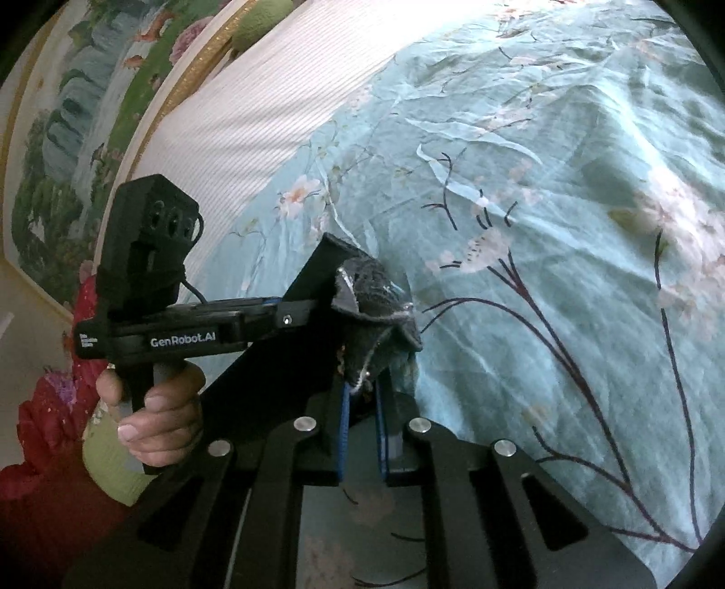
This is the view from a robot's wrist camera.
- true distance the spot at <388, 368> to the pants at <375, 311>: 2.4 centimeters
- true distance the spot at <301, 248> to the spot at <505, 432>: 32.3 centimeters
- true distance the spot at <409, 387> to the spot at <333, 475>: 5.0 centimeters
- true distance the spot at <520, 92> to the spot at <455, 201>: 12.7 centimeters
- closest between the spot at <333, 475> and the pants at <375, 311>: the spot at <333, 475>
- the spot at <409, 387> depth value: 10.6 centimeters
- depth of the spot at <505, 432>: 6.7 centimeters
